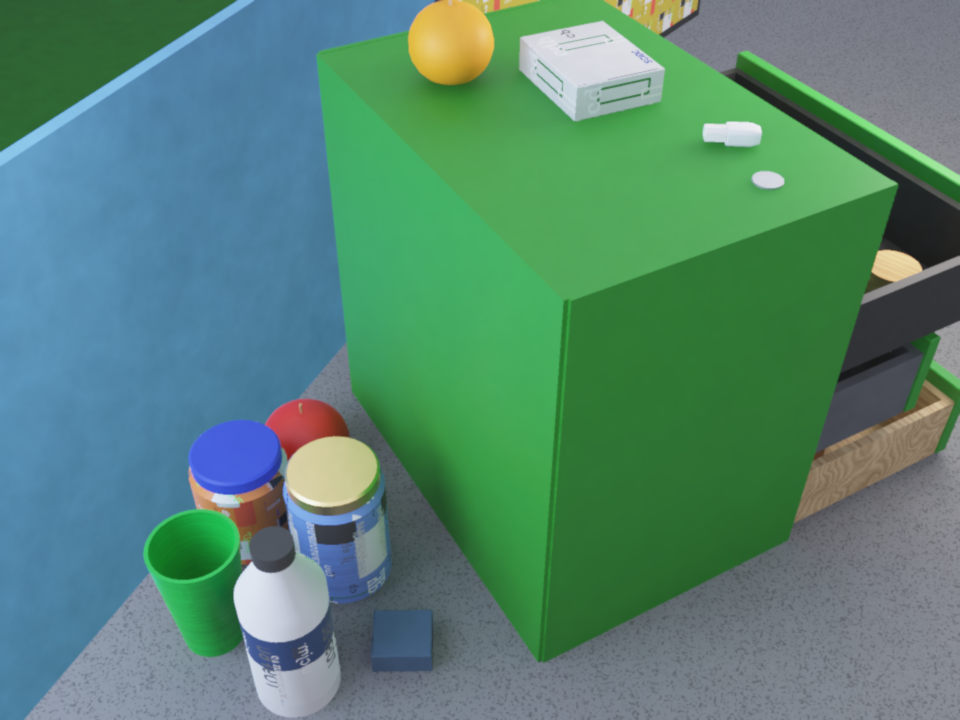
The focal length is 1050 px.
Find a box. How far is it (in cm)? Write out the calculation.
Location: (590, 70)
Edge pixels: (533, 82), (650, 58)
Size in the image = √((650 − 533)² + (82 − 58)²) = 119 px
True size ≈ 8.7 cm
Depth = focal length × true size / size in the image = 1050 × 8.7 / 119 = 76.8 cm
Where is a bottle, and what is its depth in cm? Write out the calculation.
Location: (287, 626)
Edge pixels: (241, 628), (331, 614)
Size in the image = √((331 − 241)² + (628 − 614)²) = 91 px
True size ≈ 6.3 cm
Depth = focal length × true size / size in the image = 1050 × 6.3 / 91 = 72.7 cm
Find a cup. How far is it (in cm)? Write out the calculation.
Location: (195, 557)
Edge pixels: (192, 510), (194, 652)
Size in the image = √((194 − 192)² + (652 − 510)²) = 142 px
True size ≈ 11.7 cm
Depth = focal length × true size / size in the image = 1050 × 11.7 / 142 = 86.5 cm
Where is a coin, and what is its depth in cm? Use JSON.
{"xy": [767, 180], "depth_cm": 69.0}
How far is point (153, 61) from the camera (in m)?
1.278
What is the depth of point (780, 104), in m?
1.016
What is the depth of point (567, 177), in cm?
69.6
